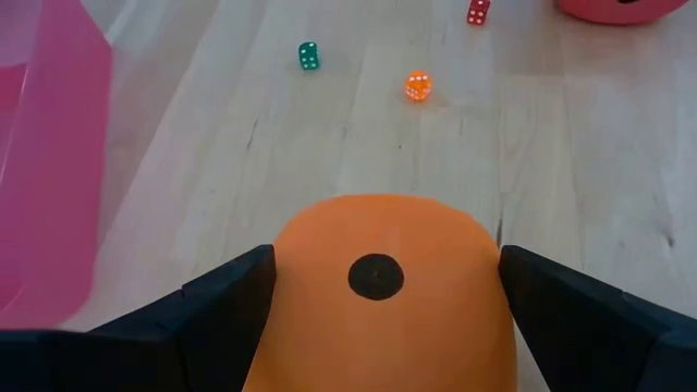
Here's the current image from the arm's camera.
<question>What 3D move, in the hand's own frame, puts the fingertips on the pink bin @ (54, 47)?</question>
<answer>Go 21.6cm to the left, 7.2cm up and 16.5cm forward.</answer>
<question>The orange die sideways from the fingers: how far?</question>
<answer>Just about 4.0cm to the right.</answer>
<question>How far must you still advance to be level with the orange die?</question>
<answer>Looks like 18.6cm.</answer>
